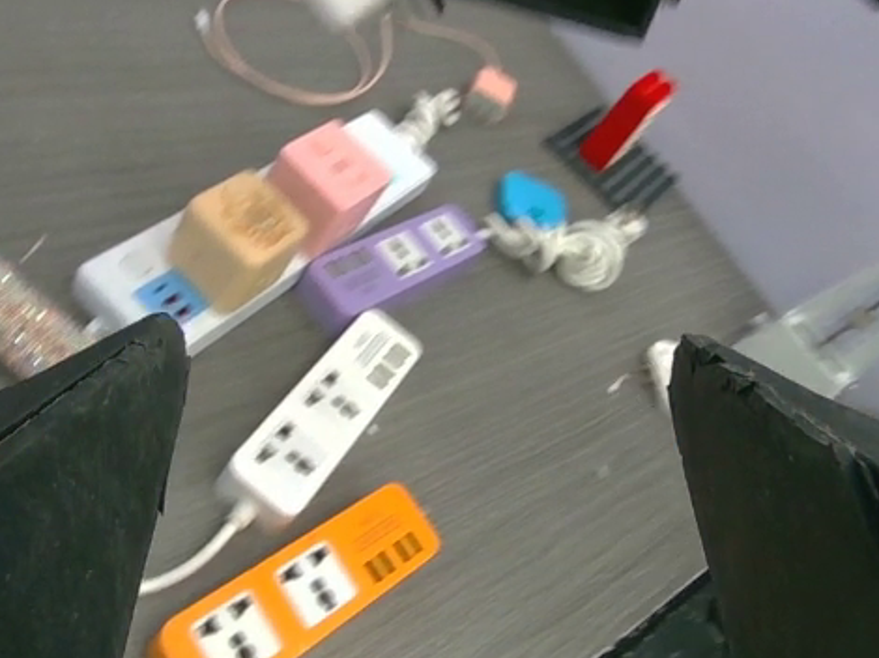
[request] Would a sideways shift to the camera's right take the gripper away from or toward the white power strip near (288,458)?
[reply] away from
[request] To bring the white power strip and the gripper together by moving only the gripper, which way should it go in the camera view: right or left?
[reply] left
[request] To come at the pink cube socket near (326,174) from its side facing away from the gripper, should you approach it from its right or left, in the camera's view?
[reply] left
